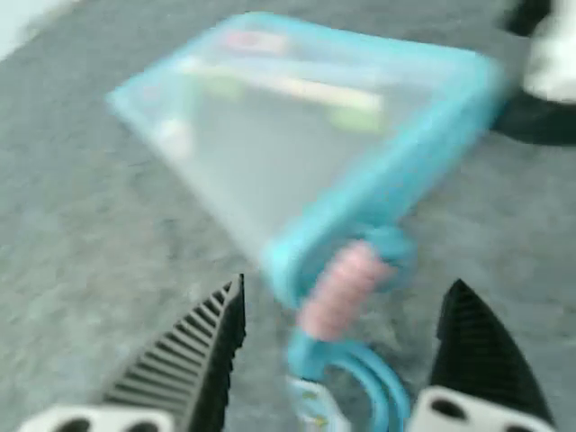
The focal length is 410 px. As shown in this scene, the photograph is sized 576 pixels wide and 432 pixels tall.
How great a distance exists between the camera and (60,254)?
0.914 ft

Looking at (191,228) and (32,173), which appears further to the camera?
(32,173)

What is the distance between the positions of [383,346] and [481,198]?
8.8cm

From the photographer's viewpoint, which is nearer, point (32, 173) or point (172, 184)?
point (172, 184)

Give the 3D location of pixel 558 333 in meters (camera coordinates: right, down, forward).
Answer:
(0.114, 0.049, 0.171)

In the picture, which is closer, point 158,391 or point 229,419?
point 158,391

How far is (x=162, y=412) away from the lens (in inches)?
2.96

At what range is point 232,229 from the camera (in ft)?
0.801

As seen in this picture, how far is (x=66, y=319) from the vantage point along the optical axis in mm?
252

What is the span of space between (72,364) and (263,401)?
121 millimetres

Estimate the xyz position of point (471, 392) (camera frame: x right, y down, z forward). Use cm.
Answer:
(3.6, 3.4, 7.9)

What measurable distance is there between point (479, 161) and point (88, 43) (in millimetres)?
372

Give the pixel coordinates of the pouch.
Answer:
[297, 145]

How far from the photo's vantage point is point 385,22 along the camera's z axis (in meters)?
0.285

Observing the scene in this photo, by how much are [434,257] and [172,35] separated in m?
0.303

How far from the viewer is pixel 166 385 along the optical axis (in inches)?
3.26

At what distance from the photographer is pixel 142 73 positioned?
0.345 m

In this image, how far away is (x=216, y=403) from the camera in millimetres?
91

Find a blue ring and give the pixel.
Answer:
(367,386)
